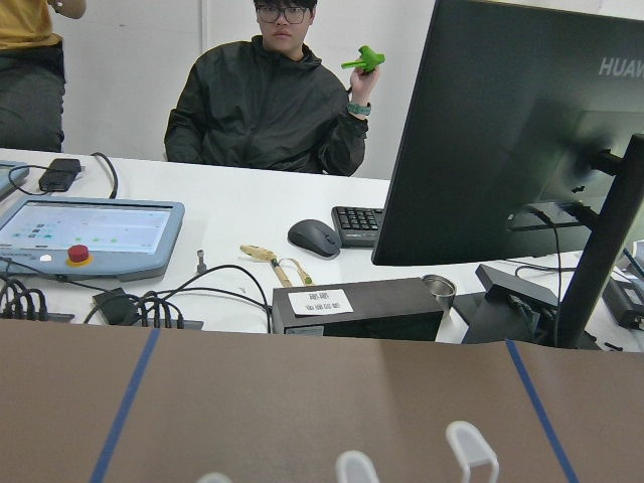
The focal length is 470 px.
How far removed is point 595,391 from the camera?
492 mm

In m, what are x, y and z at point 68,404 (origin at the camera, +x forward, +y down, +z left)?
(0.414, 0.146, 0.227)

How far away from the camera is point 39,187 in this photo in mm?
934

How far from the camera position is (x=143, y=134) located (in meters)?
2.317

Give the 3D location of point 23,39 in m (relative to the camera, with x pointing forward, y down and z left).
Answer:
(1.340, -0.580, 0.867)

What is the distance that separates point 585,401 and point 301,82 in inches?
47.05

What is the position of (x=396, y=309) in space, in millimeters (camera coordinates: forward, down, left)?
(634, 95, -101)

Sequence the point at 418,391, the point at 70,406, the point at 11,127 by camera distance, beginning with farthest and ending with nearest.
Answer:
the point at 11,127 > the point at 418,391 > the point at 70,406

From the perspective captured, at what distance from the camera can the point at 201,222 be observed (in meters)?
0.901

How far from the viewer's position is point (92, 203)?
0.862m

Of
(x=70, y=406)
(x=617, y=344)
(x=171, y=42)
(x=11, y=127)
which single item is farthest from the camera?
(x=171, y=42)

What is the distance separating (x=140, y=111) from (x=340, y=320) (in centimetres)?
202.4

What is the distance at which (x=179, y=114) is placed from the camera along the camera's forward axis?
1474 millimetres

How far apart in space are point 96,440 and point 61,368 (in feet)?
0.311

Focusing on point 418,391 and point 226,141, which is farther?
point 226,141

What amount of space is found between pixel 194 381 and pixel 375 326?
0.853ft

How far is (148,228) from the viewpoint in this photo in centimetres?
81.0

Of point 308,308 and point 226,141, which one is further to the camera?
point 226,141

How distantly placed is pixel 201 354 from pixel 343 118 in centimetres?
104.4

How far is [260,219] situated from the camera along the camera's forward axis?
0.936 m

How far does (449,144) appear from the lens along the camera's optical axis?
513 mm

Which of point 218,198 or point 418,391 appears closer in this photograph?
point 418,391

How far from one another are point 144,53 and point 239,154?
1133 mm
